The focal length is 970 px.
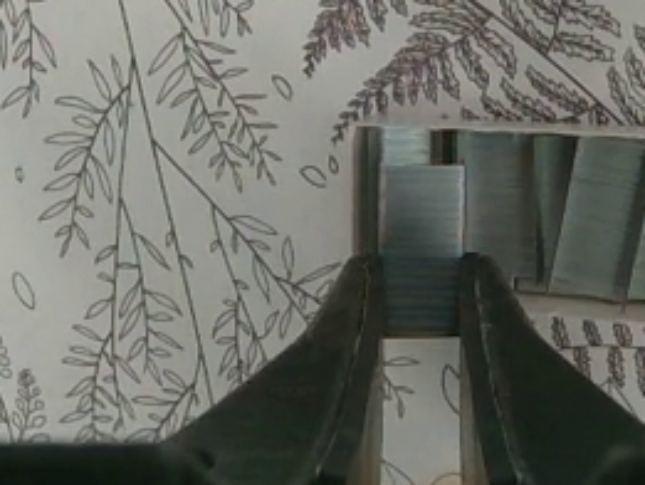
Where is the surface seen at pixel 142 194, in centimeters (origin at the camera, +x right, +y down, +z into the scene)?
(-3.4, -1.0, 19.0)

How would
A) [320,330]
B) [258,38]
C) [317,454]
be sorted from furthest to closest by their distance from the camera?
[258,38] → [320,330] → [317,454]

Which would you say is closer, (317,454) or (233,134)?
(317,454)

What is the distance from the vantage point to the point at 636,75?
0.152 meters

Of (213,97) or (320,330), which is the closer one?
(320,330)

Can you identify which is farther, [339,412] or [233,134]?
[233,134]

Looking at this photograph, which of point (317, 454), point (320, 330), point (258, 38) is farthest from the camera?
point (258, 38)

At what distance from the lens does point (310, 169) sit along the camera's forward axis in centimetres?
17.7

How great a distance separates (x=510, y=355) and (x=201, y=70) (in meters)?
0.097

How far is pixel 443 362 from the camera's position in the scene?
0.177 meters

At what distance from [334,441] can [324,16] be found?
0.096 meters

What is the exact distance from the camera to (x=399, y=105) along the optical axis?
6.58 inches

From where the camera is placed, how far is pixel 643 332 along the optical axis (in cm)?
16.2

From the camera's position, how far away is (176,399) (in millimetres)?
199

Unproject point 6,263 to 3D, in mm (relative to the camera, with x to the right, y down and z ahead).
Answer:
(-63, 4, 205)

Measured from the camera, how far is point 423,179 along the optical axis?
140 mm

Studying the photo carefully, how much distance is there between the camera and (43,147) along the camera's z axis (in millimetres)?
195

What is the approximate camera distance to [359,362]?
0.116 metres

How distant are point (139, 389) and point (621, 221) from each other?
0.103 meters

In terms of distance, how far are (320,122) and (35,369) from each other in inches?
3.25

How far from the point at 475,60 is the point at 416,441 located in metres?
0.071

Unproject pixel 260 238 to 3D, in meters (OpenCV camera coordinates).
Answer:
(-0.011, -0.001, 0.184)
